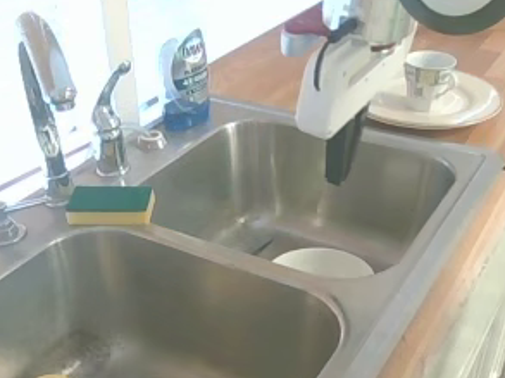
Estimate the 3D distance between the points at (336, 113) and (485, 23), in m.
0.159
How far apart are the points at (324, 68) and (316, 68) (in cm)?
0.8
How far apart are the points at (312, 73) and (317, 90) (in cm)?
1.6
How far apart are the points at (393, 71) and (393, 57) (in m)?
0.021
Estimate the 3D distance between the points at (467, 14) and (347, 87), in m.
0.154
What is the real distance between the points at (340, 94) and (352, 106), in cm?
4.6
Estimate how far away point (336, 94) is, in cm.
60.8
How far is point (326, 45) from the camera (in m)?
0.590
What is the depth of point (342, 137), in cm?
70.2
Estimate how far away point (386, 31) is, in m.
0.620
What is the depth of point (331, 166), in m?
0.737
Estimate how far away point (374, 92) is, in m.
0.702
